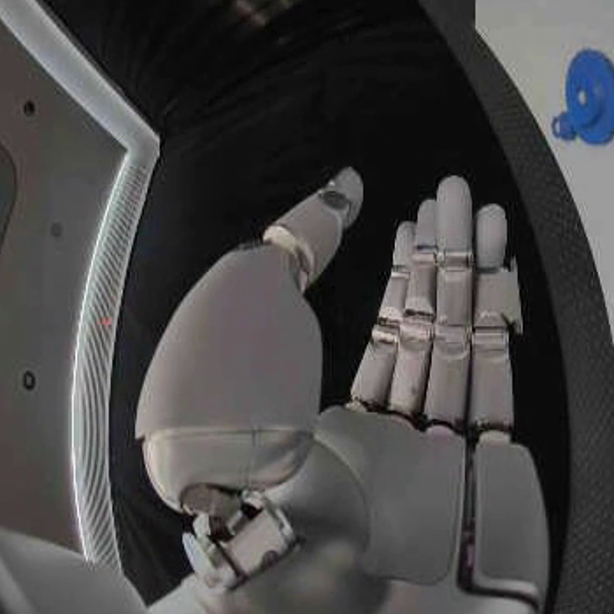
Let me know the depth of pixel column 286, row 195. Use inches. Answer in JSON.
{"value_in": 34.3}

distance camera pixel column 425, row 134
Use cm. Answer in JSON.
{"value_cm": 65.1}

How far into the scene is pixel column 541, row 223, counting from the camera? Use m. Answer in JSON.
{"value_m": 0.197}

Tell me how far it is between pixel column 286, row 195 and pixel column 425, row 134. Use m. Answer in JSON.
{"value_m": 0.541}

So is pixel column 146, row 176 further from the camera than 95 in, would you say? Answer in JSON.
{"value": false}

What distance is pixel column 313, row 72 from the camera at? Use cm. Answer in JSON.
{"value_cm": 94.6}

